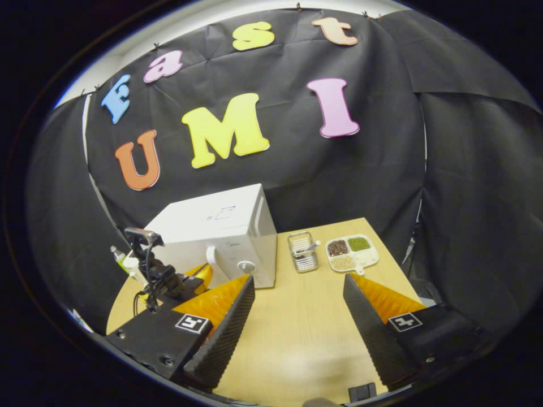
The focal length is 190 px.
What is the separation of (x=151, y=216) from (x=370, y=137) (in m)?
1.11

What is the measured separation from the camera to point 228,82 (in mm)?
603

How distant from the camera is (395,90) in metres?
0.50

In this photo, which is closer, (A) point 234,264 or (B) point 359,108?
(A) point 234,264

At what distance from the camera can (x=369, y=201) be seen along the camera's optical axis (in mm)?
758

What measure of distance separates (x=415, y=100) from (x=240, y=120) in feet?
2.67

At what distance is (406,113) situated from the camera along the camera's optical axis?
0.54 m

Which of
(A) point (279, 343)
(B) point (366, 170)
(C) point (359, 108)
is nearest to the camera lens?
(A) point (279, 343)

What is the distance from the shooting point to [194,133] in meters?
0.71

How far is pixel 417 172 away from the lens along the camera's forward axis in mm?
651

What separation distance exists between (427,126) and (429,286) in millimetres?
1067

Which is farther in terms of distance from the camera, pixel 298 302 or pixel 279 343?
pixel 298 302

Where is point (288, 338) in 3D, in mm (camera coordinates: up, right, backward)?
(-365, 26, -315)

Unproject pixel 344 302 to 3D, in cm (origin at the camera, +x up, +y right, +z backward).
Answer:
(-29.3, 18.0, -37.7)

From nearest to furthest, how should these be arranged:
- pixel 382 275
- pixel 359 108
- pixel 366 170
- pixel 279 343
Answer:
pixel 279 343, pixel 382 275, pixel 359 108, pixel 366 170

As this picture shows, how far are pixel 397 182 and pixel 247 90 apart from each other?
2.699 feet

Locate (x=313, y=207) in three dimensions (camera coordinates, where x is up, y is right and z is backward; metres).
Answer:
(-0.019, 0.190, -0.806)

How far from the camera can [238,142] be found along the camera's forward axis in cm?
72.7

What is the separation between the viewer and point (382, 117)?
0.58 meters

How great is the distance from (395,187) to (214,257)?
2.674 ft

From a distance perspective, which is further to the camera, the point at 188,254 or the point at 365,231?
the point at 365,231

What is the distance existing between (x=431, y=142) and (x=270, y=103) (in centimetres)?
74.1

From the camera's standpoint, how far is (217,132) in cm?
71.0
